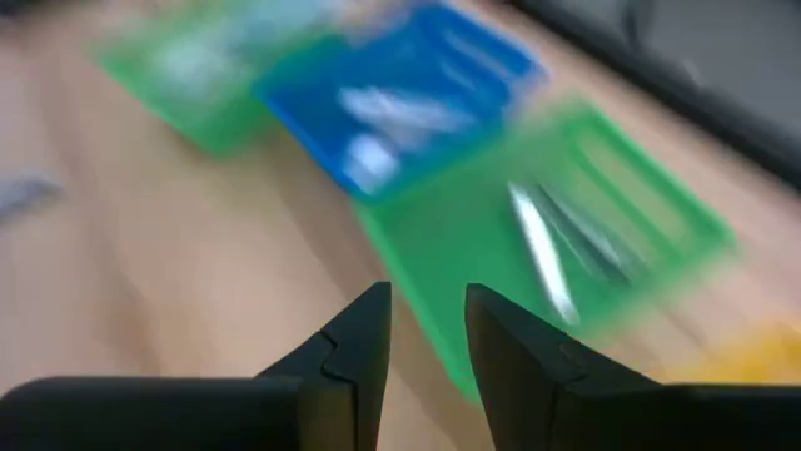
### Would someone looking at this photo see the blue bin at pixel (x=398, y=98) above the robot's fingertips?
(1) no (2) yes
2

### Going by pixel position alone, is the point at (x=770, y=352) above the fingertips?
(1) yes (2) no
2

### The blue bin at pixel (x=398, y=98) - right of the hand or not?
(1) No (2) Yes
1

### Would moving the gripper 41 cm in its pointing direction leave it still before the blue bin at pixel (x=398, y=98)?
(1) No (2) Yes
1

